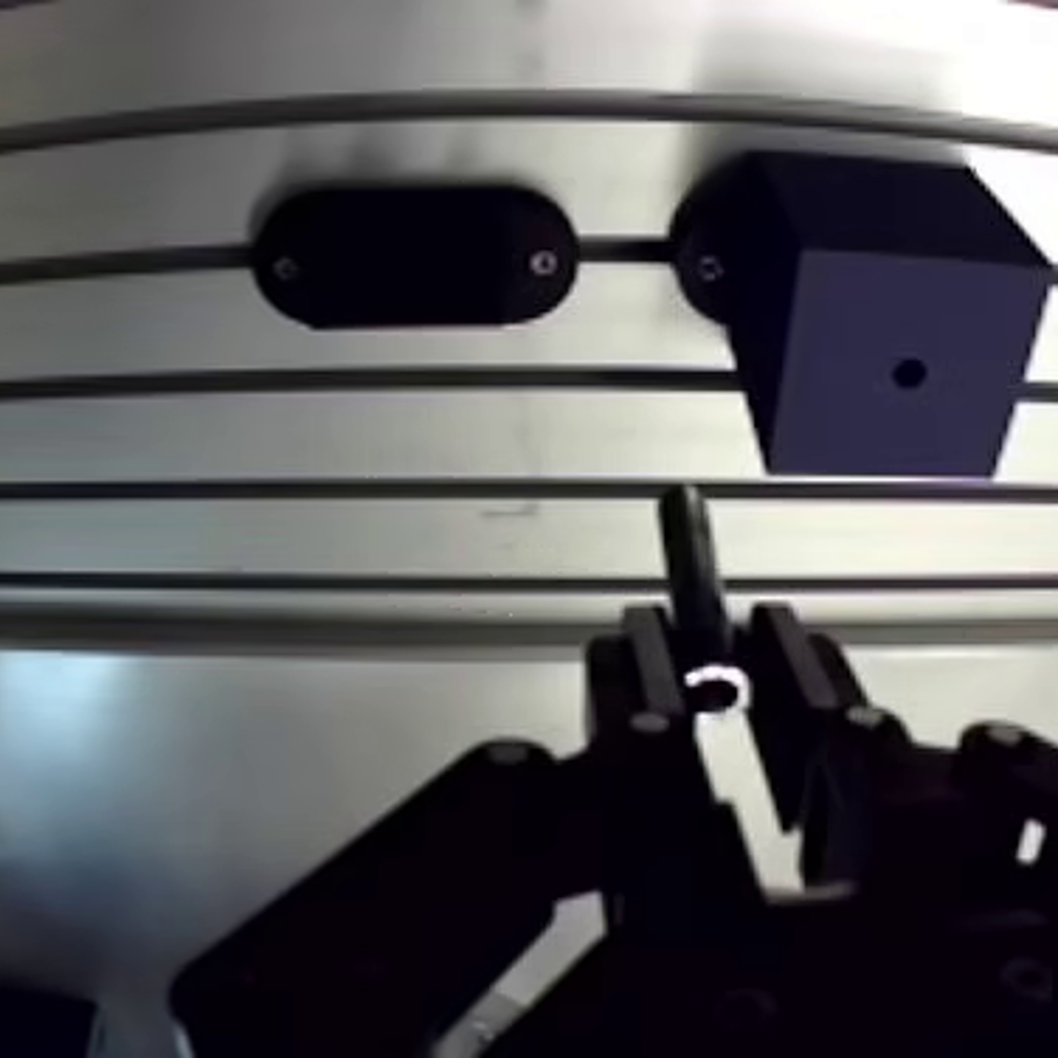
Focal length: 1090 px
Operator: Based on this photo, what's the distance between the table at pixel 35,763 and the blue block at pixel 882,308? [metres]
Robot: Close to 0.461 m.
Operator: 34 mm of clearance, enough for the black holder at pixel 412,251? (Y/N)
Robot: N
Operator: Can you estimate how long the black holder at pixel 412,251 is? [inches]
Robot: Looks like 4.2 in.
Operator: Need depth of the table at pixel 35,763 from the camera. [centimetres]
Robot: The camera is 51.6 cm from the table at pixel 35,763.
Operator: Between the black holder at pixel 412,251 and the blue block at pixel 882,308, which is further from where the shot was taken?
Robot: Farther: the black holder
